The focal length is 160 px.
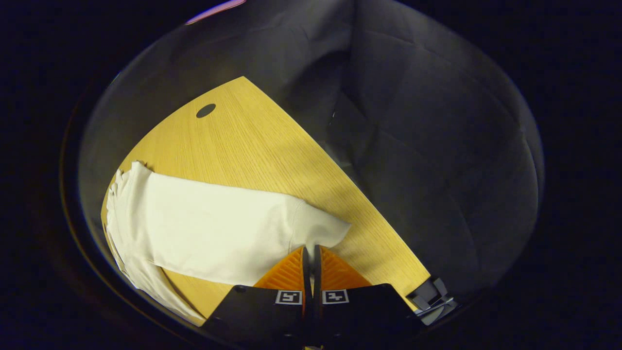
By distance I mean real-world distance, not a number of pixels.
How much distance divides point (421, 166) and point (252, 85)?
0.515 metres

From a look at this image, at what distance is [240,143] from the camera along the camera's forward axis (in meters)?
0.222

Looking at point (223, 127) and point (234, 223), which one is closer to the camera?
point (234, 223)

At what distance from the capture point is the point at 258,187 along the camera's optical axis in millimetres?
187

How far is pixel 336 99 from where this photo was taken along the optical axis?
611 millimetres

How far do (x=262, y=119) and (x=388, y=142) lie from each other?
1.205ft

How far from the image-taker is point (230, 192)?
178mm

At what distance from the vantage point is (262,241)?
0.492ft

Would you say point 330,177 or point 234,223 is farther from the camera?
point 330,177

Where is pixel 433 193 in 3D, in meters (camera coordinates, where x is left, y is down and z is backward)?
(-0.335, 0.046, -0.332)

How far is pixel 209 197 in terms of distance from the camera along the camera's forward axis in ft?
0.570

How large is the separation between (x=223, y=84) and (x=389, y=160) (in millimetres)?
610

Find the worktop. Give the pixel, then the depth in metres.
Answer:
(252, 146), 0.219 metres

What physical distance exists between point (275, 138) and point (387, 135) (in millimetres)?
352

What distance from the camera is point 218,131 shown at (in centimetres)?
23.7

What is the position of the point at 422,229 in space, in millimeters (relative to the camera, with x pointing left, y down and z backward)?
(-368, 190, -398)

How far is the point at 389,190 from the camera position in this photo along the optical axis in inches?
19.94

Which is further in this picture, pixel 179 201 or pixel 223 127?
pixel 223 127
